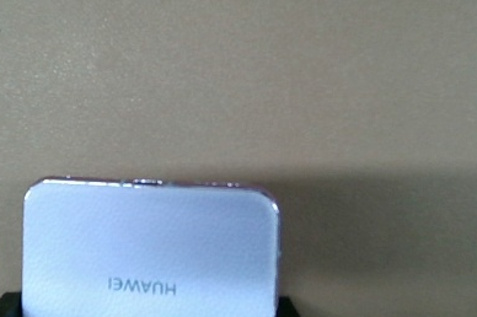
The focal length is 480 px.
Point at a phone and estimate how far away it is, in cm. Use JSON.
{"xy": [149, 275], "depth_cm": 13.8}
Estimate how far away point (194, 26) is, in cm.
15.4
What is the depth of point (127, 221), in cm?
13.9
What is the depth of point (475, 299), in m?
0.145
